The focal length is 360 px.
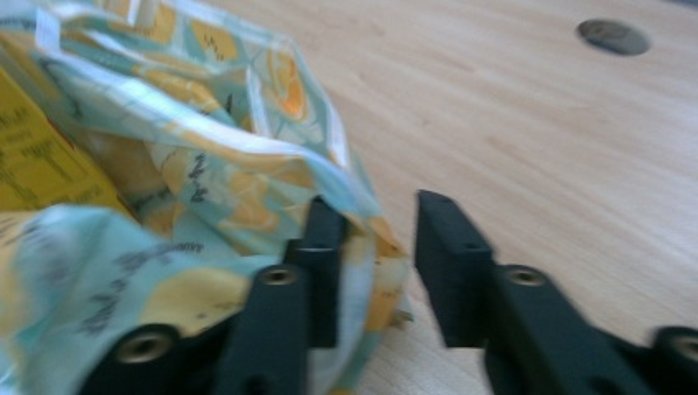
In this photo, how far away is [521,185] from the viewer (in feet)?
0.592

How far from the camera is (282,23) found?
0.268 metres

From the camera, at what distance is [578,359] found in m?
0.049

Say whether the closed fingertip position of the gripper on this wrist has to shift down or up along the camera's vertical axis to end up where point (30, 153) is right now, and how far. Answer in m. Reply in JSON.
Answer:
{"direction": "up", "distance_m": 0.020}

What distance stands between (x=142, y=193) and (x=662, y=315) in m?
0.219

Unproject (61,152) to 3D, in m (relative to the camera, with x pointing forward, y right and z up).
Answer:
(0.119, -0.096, 0.015)

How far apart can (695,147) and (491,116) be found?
110 mm

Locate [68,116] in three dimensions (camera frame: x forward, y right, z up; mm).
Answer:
(139, -109, 32)

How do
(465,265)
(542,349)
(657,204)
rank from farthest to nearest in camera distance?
(657,204), (465,265), (542,349)

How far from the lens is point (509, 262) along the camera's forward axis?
15.5cm

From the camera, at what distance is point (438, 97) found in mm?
220

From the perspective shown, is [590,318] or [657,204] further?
[657,204]

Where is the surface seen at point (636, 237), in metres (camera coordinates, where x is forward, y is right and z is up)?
(0.163, 0.132, -0.019)

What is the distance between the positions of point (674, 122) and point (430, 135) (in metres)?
0.145

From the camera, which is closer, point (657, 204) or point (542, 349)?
point (542, 349)

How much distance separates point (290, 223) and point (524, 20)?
26.4cm

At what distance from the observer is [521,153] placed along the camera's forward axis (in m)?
0.193

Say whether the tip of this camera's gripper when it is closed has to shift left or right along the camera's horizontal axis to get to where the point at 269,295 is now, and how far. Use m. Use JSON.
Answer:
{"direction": "left", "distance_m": 0.023}

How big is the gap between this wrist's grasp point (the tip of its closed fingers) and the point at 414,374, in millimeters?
62

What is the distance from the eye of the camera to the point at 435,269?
8.2cm

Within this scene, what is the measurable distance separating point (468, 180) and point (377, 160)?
0.047 meters

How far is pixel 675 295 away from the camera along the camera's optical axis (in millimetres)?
147

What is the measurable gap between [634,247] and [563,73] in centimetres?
13.0

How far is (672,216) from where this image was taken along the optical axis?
0.556ft

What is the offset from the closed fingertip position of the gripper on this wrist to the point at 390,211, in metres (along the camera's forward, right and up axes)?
(0.059, 0.011, 0.000)

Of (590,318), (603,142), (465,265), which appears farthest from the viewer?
(603,142)
